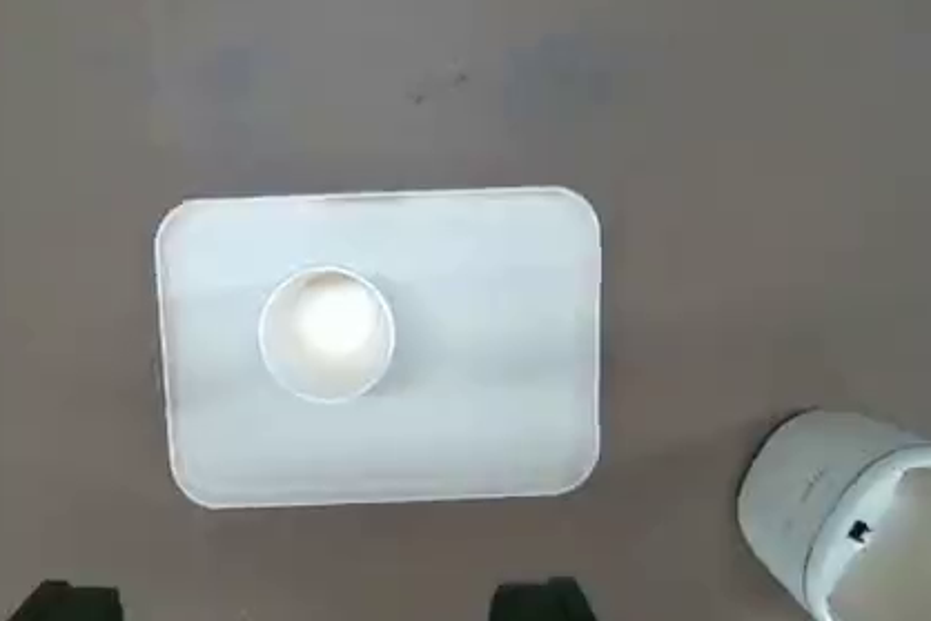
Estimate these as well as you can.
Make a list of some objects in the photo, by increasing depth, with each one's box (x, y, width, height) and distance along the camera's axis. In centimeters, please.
- small white cup: [258, 267, 136, 136]; 60.1 cm
- white rectangular tray: [156, 187, 445, 320]; 60.7 cm

